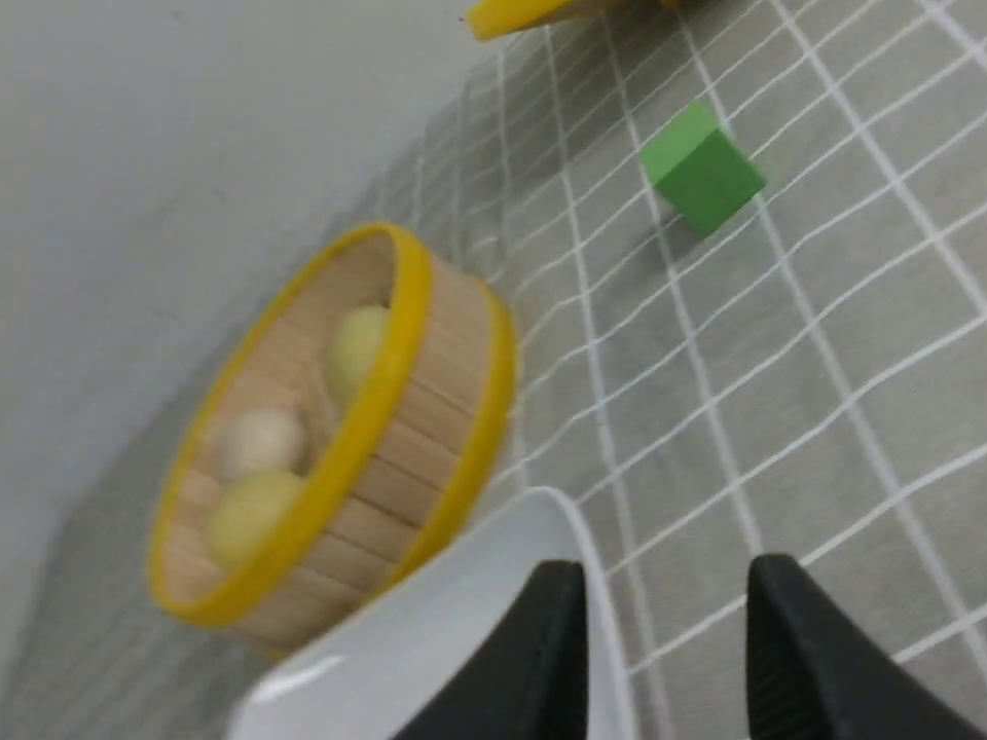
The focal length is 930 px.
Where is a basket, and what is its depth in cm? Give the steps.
Position in the image: (402, 466)
Edges: (221, 628), (459, 272)
Size in pixels = √((459 - 221)² + (628 - 272)²) = 428 px
Real size ≈ 19.7 cm
Depth = focal length × real size / size in pixels = 930 × 19.7 / 428 = 42.8 cm
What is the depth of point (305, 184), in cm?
81.2
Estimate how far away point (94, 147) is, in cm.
76.7
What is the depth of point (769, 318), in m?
0.340
